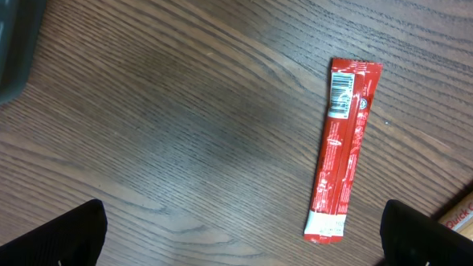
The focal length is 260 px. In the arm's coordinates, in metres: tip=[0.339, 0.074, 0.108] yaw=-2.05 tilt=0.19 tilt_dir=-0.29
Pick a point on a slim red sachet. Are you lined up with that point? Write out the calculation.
Slim red sachet: at (355, 74)
Where the gripper would land: (244, 124)
Error right in the picture ~ 0.080 m
Error up in the picture ~ 0.041 m
Picture right, in the arm's axes = (cos(yaw), sin(yaw)) = (cos(-2.05), sin(-2.05)) = (-0.461, -0.887)
Picture up, in the arm's axes = (-sin(yaw), cos(yaw)) = (0.887, -0.461)
Move = error right * picture right + error up * picture up = 0.080 * (-0.461, -0.887) + 0.041 * (0.887, -0.461) = (-0.001, -0.090) m
Goal = tip + move = (0.339, 0.074) + (-0.001, -0.090) = (0.338, -0.016) m
Length of the move = sqrt((-0.001)**2 + (-0.090)**2) = 0.090 m
Lined up (within 0.02 m)? 0.090 >= 0.02, so no
